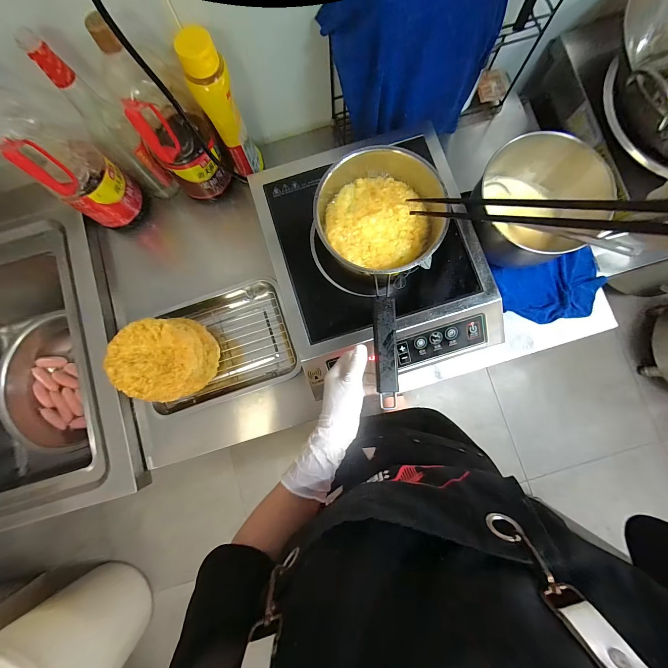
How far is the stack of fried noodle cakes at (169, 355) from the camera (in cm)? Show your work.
Edge pixels: (103, 360), (220, 360)
Real span ≈ 20.5 cm
Span in the image = 220 - 103 = 117 px
Focal length ≈ 290 px
Distance = focal length × real span / span in the image = 290 × 20.5 / 117 = 50.8 cm
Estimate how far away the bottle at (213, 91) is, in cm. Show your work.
Edge pixels: (187, 25), (246, 177)
Real span ≈ 28.3 cm
Span in the image = √((246 - 187)² + (177 - 25)²) = 163 px
Distance = focal length × real span / span in the image = 290 × 28.3 / 163 = 50.3 cm
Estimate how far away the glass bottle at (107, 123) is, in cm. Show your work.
Edge pixels: (31, 31), (165, 198)
Real span ≈ 36.7 cm
Span in the image = √((165 - 31)² + (198 - 31)²) = 214 px
Distance = focal length × real span / span in the image = 290 × 36.7 / 214 = 49.7 cm
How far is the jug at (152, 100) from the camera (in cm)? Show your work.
Edge pixels: (85, 21), (229, 187)
Real span ≈ 36.9 cm
Span in the image = √((229 - 85)² + (187 - 21)²) = 220 px
Distance = focal length × real span / span in the image = 290 × 36.9 / 220 = 48.6 cm
